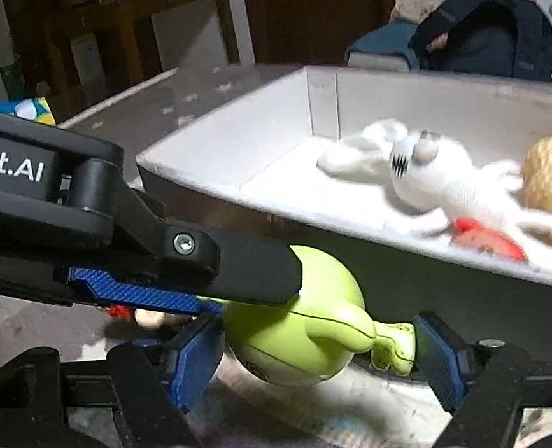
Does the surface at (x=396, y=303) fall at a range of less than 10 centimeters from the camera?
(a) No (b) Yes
(a)
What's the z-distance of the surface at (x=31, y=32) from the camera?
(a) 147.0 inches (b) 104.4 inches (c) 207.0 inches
(a)
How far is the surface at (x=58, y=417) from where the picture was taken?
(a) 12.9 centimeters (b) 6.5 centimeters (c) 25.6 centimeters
(b)
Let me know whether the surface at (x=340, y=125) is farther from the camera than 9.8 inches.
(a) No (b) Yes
(b)
